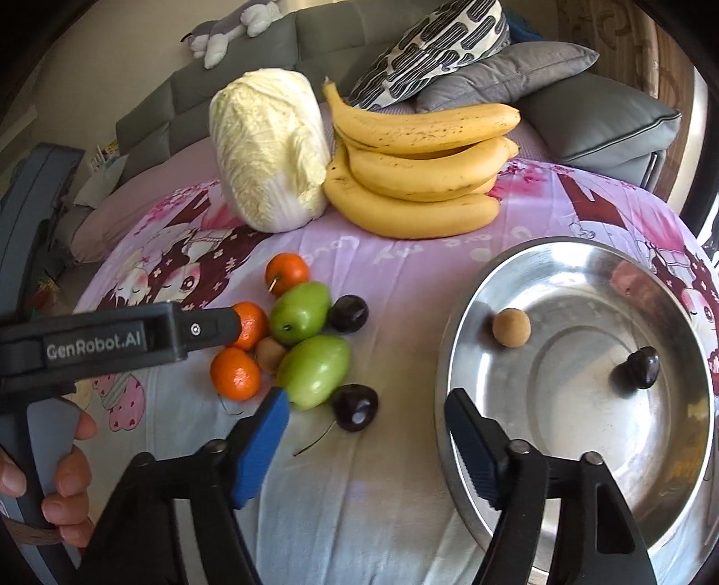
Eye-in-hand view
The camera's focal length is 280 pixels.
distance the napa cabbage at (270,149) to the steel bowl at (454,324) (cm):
18.8
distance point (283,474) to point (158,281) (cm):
29.6
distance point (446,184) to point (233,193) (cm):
19.4
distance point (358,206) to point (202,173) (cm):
61.9
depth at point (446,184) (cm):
20.4
